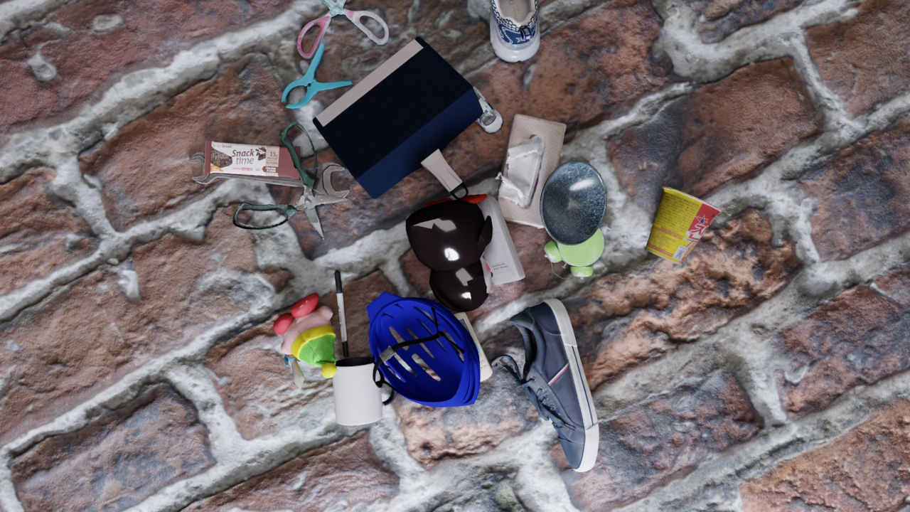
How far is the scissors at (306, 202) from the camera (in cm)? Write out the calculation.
Edges: (298, 122), (236, 226)
Real size across the line of sight ≈ 20.4 cm
Size in the image = √((298 − 236)² + (226 − 122)²) = 121 px
Focal length ≈ 650 px
Distance = focal length × real size / size in the image = 650 × 20.4 / 121 = 109.6 cm
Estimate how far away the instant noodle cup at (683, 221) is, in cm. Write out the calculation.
Edges: (692, 195), (666, 259)
Real size across the line of sight ≈ 11.6 cm
Size in the image = √((692 − 666)² + (259 − 195)²) = 69 px
Distance = focal length × real size / size in the image = 650 × 11.6 / 69 = 109.3 cm
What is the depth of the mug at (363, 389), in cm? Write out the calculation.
Edges: (363, 356), (363, 425)
Real size across the line of sight ≈ 11.5 cm
Size in the image = 425 − 356 = 69 px
Distance = focal length × real size / size in the image = 650 × 11.5 / 69 = 108.3 cm
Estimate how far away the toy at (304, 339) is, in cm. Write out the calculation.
Edges: (301, 298), (329, 379)
Real size across the line of sight ≈ 14.0 cm
Size in the image = √((329 − 301)² + (379 − 298)²) = 86 px
Distance = focal length × real size / size in the image = 650 × 14.0 / 86 = 105.8 cm
